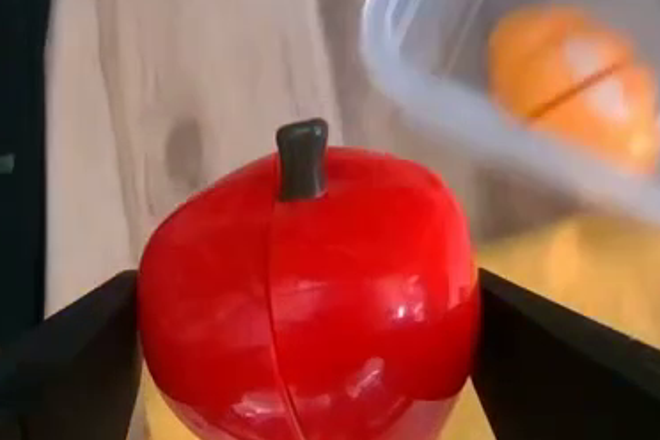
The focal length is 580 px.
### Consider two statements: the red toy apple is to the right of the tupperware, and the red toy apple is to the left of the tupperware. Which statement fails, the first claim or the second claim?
The first claim.

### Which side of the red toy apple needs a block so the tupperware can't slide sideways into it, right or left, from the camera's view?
Right.

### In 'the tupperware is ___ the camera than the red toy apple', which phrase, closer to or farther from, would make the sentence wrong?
Closer to.

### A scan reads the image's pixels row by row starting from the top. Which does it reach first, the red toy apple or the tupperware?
The tupperware.

